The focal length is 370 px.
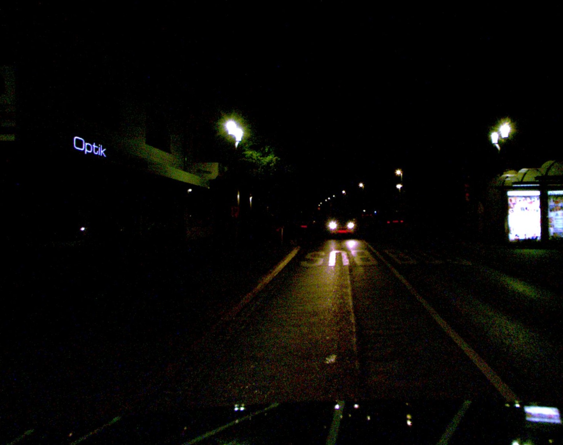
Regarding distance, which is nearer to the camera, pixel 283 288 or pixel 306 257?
pixel 283 288

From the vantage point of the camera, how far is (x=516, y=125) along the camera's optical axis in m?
39.1

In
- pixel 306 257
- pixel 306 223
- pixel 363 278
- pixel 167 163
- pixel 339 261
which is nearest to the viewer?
pixel 363 278

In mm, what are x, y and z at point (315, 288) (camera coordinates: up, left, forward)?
(-1451, -765, 8170)

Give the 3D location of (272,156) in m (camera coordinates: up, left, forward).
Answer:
(3.05, 0.37, 17.46)

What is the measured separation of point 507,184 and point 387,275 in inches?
279

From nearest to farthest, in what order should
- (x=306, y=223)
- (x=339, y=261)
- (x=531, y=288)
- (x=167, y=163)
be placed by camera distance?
(x=531, y=288) → (x=339, y=261) → (x=167, y=163) → (x=306, y=223)

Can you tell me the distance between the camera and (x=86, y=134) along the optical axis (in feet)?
40.9

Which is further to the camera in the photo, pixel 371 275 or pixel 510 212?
pixel 510 212

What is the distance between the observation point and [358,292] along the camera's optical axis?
24.5 feet

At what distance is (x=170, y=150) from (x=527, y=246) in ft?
51.0

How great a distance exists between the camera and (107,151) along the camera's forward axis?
37.3ft

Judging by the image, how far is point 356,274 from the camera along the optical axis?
9656 mm

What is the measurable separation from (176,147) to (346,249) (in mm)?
9483

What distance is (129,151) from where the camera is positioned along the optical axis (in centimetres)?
1467

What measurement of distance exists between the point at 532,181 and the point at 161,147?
15.3 metres

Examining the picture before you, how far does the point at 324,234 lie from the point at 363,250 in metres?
11.0

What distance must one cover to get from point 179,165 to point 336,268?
1114 cm

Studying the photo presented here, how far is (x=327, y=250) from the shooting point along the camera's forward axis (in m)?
15.8

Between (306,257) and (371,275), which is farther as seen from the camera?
(306,257)

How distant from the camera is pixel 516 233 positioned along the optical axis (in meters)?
12.6

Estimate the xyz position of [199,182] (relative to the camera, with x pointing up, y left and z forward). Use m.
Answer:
(1.85, 3.69, 18.04)

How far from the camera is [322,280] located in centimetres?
900
